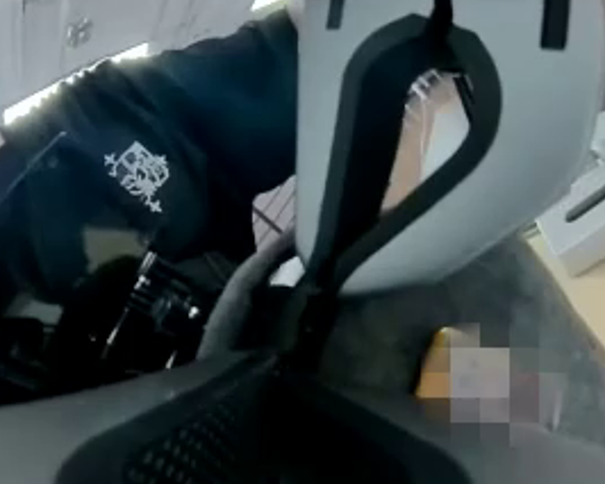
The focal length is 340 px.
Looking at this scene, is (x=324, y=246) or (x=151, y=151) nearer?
(x=324, y=246)

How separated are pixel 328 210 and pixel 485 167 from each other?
0.190 feet

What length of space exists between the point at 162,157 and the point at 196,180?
3.7 cm

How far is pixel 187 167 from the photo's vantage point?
29.5cm

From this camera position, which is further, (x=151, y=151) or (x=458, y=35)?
(x=151, y=151)

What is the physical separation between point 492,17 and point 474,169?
4.8 centimetres

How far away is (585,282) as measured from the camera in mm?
458

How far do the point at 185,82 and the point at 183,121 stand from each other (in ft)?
0.121

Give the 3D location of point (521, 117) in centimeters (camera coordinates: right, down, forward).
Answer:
(6.8, -3.6, 9.1)

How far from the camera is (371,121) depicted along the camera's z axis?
12.1 cm

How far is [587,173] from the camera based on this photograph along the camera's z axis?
1.638ft

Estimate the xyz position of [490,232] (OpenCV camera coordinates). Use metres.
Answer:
(0.061, -0.002, 0.106)

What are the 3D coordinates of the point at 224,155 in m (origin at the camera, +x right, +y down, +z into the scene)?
(-0.074, -0.081, 0.312)

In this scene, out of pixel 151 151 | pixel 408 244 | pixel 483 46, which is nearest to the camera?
pixel 483 46

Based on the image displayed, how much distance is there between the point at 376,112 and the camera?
12.0 cm

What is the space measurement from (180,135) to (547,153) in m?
0.282

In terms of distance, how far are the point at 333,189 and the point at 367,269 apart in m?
0.032

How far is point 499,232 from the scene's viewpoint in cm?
10.5

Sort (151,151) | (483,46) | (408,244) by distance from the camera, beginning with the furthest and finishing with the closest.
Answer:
1. (151,151)
2. (408,244)
3. (483,46)

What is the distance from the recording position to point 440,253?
11.5 cm

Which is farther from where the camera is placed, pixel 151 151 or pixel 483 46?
pixel 151 151

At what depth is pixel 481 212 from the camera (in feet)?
0.345

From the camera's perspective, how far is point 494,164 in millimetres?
99
